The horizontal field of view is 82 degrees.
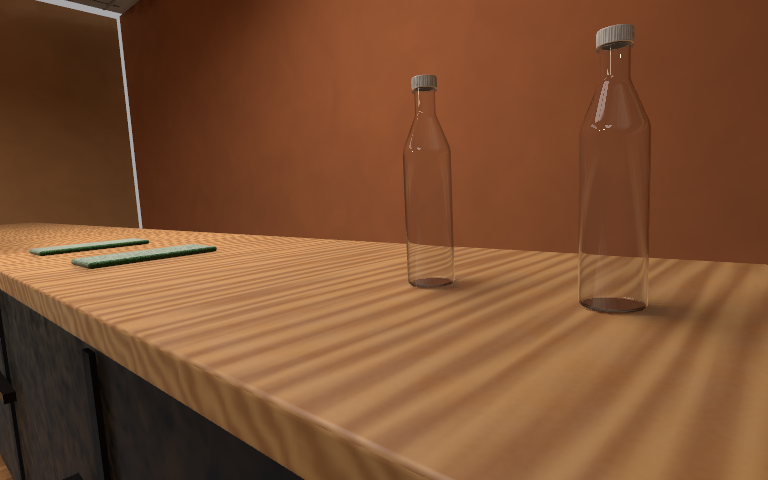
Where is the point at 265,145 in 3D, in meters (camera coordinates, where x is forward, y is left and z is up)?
(3.694, 0.988, 0.788)

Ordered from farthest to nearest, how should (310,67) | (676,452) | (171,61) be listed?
(171,61) → (310,67) → (676,452)

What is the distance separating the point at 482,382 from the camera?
0.324 metres

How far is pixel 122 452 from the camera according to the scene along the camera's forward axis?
2.480ft

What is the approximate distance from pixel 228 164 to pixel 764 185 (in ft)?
12.480

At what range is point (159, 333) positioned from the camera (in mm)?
480

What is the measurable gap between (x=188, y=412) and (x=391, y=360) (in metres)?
0.330

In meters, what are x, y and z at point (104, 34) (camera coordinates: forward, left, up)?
(5.330, 3.361, 2.471)

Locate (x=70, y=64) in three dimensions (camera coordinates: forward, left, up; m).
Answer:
(5.087, 3.598, 2.014)

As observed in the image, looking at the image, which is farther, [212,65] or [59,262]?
[212,65]

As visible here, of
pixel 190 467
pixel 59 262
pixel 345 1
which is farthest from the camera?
pixel 345 1

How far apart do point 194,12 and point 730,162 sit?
4408mm

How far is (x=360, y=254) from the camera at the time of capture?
100.6 centimetres

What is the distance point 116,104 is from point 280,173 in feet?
10.740

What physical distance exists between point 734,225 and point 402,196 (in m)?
1.658

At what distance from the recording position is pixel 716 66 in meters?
1.704

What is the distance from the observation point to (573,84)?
2052 millimetres

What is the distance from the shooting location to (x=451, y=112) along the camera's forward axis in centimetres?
249.3

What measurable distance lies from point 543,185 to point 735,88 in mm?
809

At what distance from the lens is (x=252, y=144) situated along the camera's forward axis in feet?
12.522

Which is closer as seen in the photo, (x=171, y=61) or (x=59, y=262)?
(x=59, y=262)

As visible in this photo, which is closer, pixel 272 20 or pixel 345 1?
pixel 345 1

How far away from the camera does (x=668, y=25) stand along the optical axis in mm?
1789
